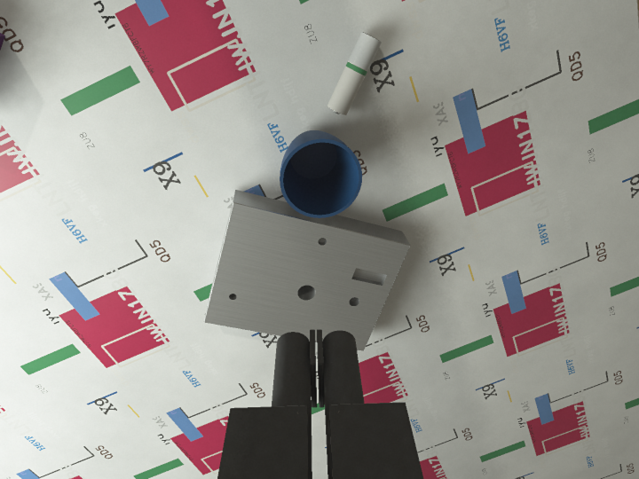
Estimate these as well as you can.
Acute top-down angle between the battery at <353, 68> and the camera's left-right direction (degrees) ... 65°
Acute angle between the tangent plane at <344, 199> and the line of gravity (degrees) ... 4°
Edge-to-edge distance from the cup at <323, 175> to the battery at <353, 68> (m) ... 0.014 metres
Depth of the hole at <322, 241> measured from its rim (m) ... 0.004 metres
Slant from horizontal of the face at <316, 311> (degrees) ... 0°
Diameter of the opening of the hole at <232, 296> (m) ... 0.006 metres
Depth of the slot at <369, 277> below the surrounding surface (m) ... 0.005 metres
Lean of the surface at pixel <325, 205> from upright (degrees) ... 5°
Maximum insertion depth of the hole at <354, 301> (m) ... 0.006 metres
